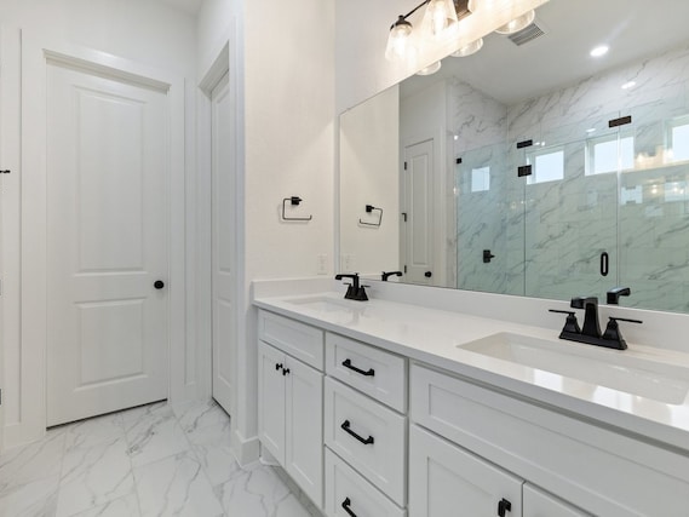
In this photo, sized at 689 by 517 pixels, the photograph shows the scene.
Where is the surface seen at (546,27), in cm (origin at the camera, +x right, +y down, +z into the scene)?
(71, -81, 120)

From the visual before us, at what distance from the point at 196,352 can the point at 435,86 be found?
90.3 inches

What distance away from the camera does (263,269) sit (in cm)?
183

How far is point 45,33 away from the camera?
78.6 inches

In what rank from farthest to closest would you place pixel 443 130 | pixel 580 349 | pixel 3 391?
pixel 3 391 > pixel 443 130 > pixel 580 349

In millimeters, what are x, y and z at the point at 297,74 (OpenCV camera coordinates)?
(-269, -1050, 1963)

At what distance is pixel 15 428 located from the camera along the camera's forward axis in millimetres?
1915

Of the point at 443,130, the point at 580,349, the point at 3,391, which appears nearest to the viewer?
the point at 580,349

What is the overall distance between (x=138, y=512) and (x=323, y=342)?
3.57ft

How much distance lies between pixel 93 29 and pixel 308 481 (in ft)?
9.24

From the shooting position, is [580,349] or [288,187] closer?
[580,349]

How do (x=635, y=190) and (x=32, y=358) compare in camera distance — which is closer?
(x=635, y=190)

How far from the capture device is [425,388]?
2.91 feet

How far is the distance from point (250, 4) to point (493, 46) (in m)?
1.25

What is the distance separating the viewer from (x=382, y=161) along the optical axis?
1901mm

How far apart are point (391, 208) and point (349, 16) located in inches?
46.1

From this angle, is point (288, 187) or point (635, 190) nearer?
point (635, 190)

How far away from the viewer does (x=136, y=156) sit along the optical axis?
91.6 inches

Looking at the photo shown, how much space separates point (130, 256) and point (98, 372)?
2.55 ft

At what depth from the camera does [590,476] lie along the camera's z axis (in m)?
0.60

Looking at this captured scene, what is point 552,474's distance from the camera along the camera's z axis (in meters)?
0.65

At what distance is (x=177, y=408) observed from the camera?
2.36 m

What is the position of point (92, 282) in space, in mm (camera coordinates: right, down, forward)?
(-1614, 155, 2214)
